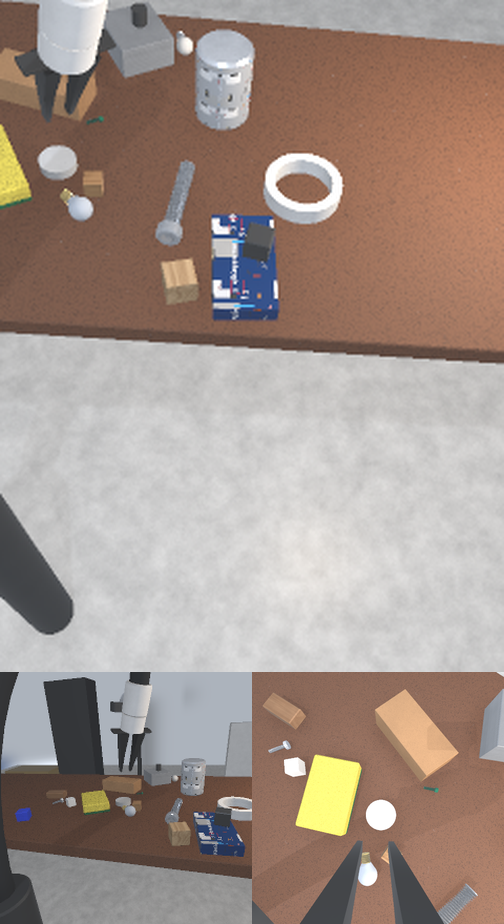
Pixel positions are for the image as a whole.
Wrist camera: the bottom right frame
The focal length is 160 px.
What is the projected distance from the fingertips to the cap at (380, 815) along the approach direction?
10cm

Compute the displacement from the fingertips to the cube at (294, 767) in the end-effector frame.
13cm to the left, 7cm up, 13cm forward

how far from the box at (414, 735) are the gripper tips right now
17cm

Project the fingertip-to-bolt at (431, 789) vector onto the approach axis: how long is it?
12cm

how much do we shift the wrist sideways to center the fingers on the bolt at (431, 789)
9cm to the right

